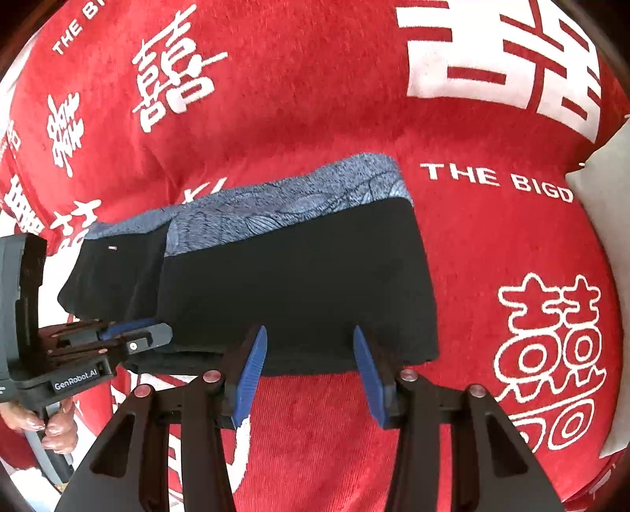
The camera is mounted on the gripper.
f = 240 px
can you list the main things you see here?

there's a folded black garment with a blue-grey patterned band, red fabric with white characters, black grippers with blue tips, part of a hand and a pale cushion-like thing at the right edge.

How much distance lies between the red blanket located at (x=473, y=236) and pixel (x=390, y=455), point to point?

18.8 cm.

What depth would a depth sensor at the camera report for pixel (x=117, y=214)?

37.3 cm.

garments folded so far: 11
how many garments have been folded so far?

11 garments

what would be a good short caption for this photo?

folded dark garment on printed bedding

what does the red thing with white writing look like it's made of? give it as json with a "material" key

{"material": "fabric"}

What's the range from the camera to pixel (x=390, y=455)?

12.6 cm.

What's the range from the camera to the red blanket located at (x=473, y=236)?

17.7 cm.

